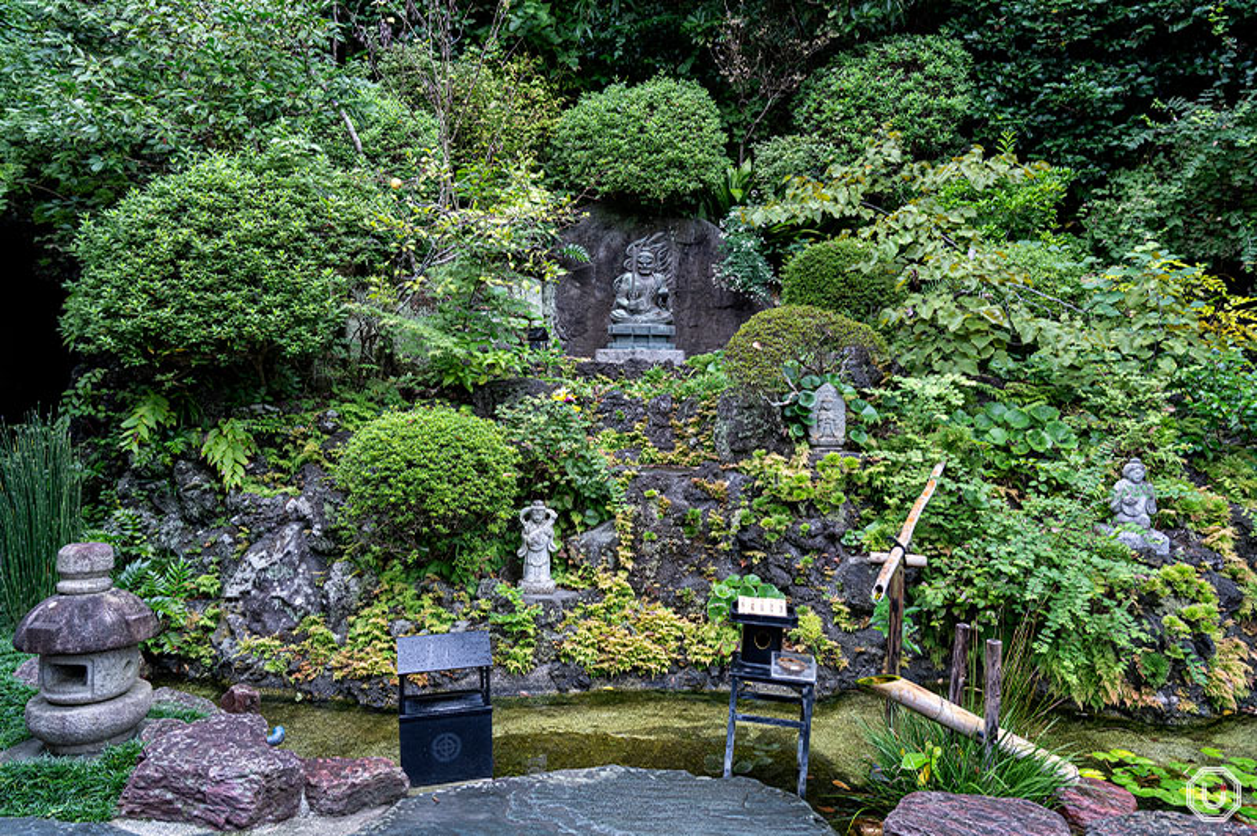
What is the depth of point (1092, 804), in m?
3.426
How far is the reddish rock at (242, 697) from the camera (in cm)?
443.4
